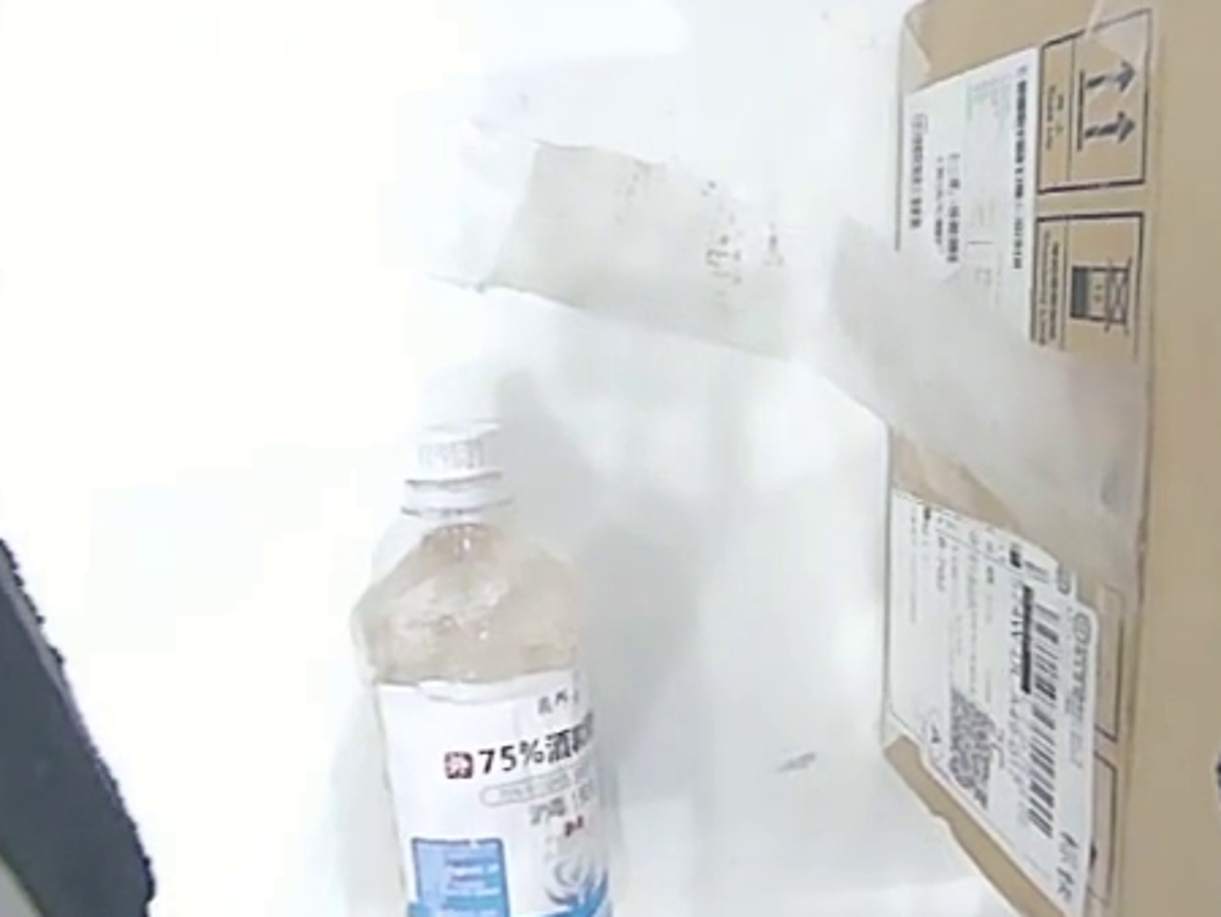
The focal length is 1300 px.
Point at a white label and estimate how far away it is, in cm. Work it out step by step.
Location: (487, 769)
Opposite edges: (402, 845), (601, 819)
Span in pixels = sqrt((601 - 402)^2 + (845 - 819)^2) = 201 px
Real span: about 5.6 cm
Depth = focal length * real span / span in pixels = 1300 * 5.6 / 201 = 36.2 cm
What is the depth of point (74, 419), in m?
0.375
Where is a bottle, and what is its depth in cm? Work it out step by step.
Location: (462, 630)
Opposite edges: (385, 754), (589, 729)
Span in pixels = sqrt((589 - 385)^2 + (754 - 729)^2) = 206 px
Real span: about 5.6 cm
Depth = focal length * real span / span in pixels = 1300 * 5.6 / 206 = 35.3 cm
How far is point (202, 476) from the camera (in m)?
0.384
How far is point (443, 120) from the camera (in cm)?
37.4
